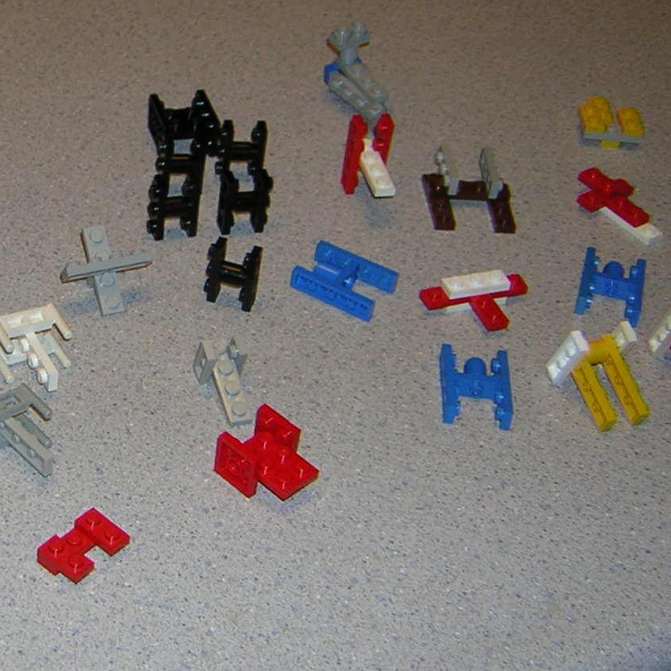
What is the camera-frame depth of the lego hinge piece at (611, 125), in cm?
73.6
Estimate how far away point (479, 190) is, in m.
0.669
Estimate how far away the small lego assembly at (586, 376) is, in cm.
59.3
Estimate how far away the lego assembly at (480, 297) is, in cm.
62.8
